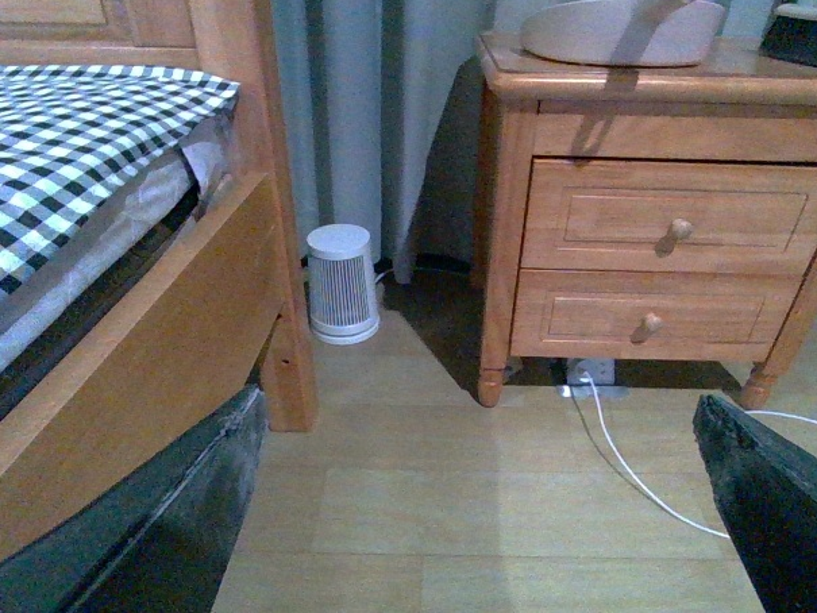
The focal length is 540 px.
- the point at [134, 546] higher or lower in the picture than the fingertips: lower
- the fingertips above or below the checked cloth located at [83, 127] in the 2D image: below
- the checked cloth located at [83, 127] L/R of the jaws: left
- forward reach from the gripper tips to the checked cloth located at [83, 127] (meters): 0.301
